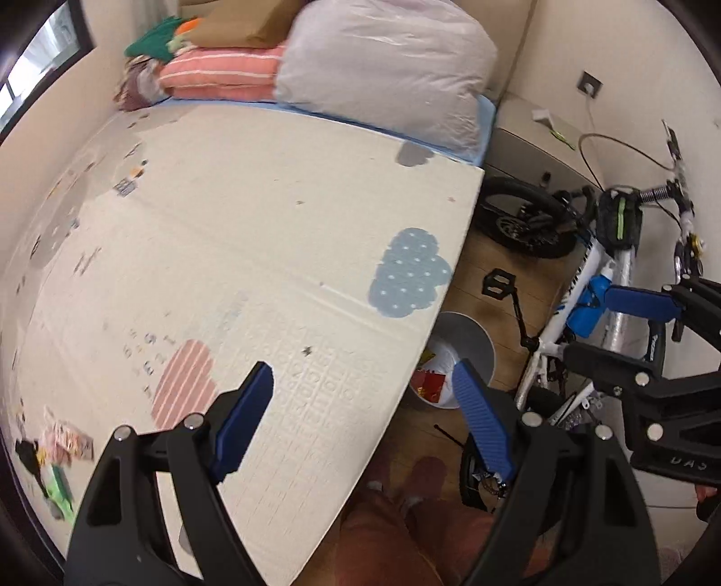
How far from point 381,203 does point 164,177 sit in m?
0.53

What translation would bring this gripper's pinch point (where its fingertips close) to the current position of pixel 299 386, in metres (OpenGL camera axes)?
(-0.082, -0.088, -0.208)

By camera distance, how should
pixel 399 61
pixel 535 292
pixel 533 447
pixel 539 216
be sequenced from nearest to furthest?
pixel 533 447 → pixel 399 61 → pixel 539 216 → pixel 535 292

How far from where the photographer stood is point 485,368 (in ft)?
1.98

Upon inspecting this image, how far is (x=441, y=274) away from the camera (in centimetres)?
40.7

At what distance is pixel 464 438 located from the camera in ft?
2.44

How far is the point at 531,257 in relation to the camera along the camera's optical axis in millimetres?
1003

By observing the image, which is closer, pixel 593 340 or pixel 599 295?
pixel 599 295

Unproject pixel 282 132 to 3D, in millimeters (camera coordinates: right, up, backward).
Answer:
(-186, 372, -550)

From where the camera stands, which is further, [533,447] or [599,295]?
[599,295]

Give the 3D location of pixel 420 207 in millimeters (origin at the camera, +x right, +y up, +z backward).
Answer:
(101, 148, -460)

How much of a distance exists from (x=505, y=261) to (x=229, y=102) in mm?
1146

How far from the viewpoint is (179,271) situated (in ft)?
1.32

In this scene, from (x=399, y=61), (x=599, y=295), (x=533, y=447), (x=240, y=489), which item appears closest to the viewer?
(x=533, y=447)

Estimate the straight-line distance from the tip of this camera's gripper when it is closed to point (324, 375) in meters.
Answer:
0.23

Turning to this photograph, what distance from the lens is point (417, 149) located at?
1.724 ft

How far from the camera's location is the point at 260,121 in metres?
0.57

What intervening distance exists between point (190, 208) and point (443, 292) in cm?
49.5

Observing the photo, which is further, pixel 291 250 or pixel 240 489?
pixel 291 250

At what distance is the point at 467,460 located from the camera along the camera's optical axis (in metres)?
0.69

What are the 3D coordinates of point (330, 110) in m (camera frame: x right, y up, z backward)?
(-0.074, 0.423, -0.542)

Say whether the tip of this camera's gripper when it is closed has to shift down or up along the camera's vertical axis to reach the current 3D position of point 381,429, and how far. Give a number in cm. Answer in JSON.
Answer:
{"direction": "down", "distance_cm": 13.8}

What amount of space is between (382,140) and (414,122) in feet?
0.27

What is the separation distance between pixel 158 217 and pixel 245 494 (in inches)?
21.13

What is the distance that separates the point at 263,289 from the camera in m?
0.39

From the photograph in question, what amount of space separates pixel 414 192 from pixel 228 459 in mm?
487

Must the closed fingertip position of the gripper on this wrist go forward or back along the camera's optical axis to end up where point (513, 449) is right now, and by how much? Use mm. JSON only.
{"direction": "back", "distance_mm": 66}
